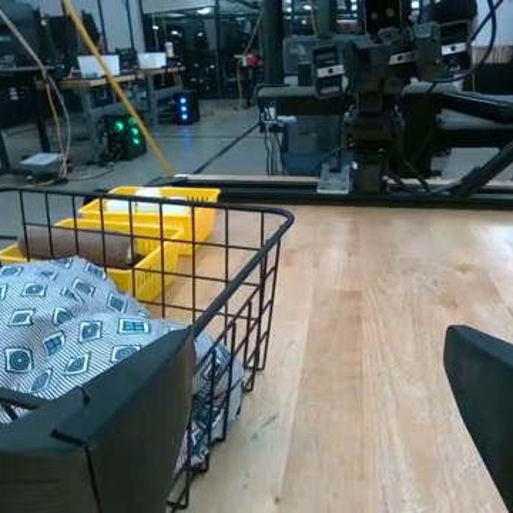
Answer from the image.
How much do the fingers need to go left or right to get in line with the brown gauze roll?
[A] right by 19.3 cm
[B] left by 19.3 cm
B
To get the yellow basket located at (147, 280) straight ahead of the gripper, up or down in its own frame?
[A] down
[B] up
A
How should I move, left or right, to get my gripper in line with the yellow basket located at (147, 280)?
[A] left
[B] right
A
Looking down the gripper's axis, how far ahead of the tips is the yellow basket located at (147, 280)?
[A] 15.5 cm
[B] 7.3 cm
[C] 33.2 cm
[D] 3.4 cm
C
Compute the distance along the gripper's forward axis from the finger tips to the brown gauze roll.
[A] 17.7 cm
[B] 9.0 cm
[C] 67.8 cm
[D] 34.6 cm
D
